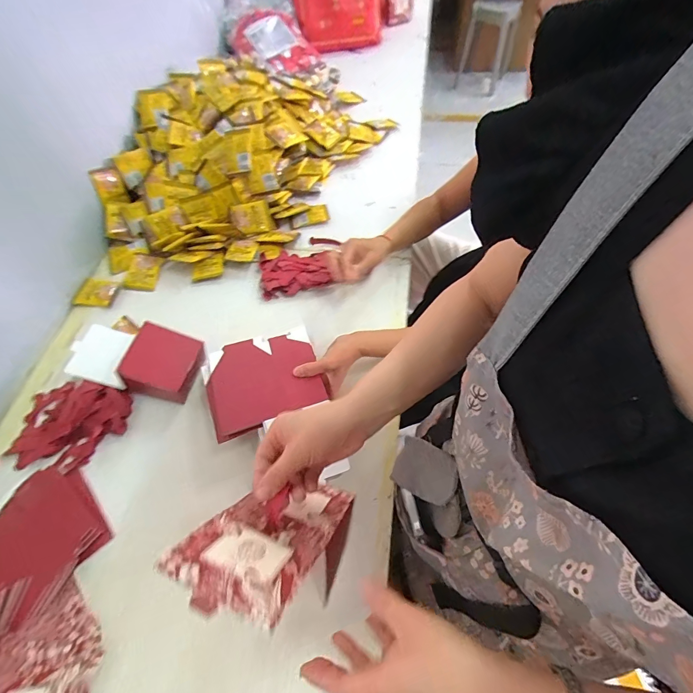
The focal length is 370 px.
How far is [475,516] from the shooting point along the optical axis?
1.107 feet

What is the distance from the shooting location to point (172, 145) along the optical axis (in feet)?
2.960

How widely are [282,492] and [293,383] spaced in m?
0.258

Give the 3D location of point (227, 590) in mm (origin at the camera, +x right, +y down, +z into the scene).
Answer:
(-84, 172, 263)

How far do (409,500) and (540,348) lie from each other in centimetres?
32.8

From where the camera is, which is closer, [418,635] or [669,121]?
[669,121]

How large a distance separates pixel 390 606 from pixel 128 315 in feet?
2.449

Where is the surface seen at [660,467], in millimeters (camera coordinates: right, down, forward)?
(143, 55, 169)

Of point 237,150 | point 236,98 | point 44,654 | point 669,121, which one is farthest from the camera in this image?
point 236,98

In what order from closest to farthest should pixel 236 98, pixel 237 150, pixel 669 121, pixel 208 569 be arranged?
pixel 669 121, pixel 208 569, pixel 237 150, pixel 236 98

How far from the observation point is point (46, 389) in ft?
2.383

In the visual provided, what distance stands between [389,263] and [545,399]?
62.0 cm

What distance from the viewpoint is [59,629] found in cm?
49.2

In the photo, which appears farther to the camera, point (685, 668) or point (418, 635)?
point (418, 635)

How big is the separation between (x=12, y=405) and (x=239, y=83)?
918 mm

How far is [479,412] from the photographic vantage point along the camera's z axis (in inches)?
11.38

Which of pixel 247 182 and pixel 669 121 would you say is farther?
pixel 247 182

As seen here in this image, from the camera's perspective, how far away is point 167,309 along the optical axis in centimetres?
79.1

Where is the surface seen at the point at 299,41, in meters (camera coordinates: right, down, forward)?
(-0.164, -1.075, 1.309)

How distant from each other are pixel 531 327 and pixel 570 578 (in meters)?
0.142

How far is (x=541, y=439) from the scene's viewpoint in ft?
0.743

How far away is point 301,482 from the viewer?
358mm

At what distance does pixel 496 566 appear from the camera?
364mm
